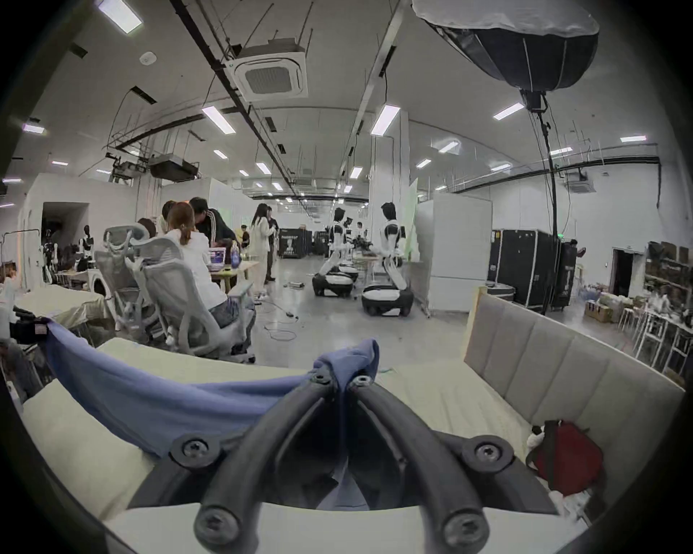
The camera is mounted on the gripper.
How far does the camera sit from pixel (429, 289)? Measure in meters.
2.75

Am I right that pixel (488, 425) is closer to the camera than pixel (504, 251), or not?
Yep

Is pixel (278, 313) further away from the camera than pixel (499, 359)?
Yep

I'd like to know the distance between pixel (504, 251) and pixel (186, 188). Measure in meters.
8.82

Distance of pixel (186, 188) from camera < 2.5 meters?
Nope

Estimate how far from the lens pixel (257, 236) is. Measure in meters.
3.13

